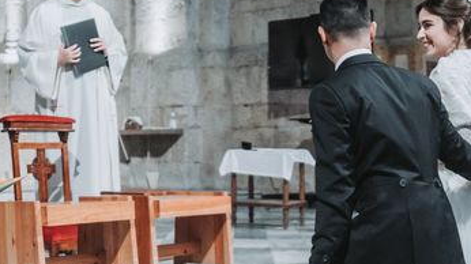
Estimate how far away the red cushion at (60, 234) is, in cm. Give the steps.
Edge pixels: (43, 234), (78, 232)
Real span ≈ 18.4 cm
Span in pixels = √((78 − 43)² + (234 − 232)²) = 35 px
Focal length ≈ 840 px
Distance = focal length × real span / span in pixels = 840 × 18.4 / 35 = 441.6 cm
